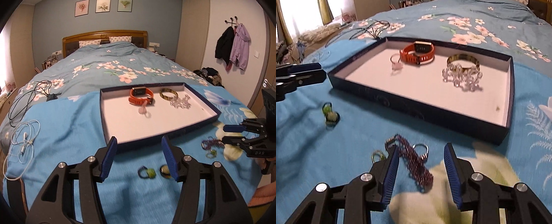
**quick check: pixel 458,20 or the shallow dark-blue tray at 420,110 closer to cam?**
That would be the shallow dark-blue tray at 420,110.

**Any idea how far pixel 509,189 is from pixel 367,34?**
Around 96.0 cm.

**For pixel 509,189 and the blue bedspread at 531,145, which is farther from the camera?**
Probably the blue bedspread at 531,145.

